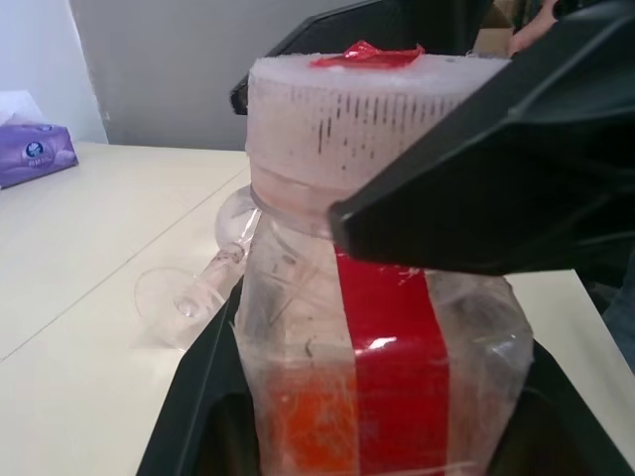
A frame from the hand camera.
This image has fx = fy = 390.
Query: Give an estimate of the distance between the surface at (195,221) and the orange-red drink seen at (313,421). (in cm)
Result: 40.1
Query: If I'm looking through this camera, how far away is the orange-red drink seen at (313,421) in cm?
Result: 5.8
Query: Which of these two is further from the camera: the surface at (28,150), the surface at (187,214)?
Result: surface at (28,150)
